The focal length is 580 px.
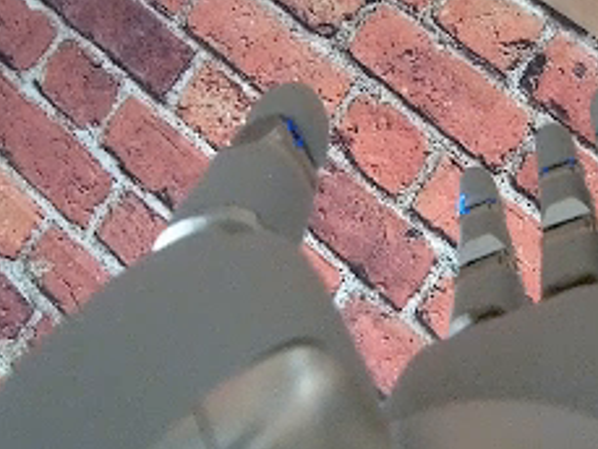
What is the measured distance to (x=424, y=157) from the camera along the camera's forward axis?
1.651ft

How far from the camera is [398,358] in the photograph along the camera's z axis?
514mm

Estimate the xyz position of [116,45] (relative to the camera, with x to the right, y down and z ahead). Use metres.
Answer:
(-0.167, -0.163, 0.637)

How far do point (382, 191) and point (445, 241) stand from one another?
69 mm

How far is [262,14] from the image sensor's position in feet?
1.87

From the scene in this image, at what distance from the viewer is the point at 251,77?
1.877ft

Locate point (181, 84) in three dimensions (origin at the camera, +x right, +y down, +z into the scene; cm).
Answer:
(-10.3, -12.4, 60.5)

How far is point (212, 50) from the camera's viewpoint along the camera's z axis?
592 mm

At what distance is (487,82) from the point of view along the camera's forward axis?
1.572 ft

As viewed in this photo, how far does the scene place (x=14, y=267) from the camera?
680 millimetres

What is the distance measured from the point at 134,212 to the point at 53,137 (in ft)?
0.38

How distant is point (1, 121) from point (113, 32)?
14.0cm

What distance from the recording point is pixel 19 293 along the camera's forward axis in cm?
67.7

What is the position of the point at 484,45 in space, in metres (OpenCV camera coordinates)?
(0.159, -0.144, 0.480)

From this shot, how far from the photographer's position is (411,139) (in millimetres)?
508

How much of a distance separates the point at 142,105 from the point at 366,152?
227 millimetres
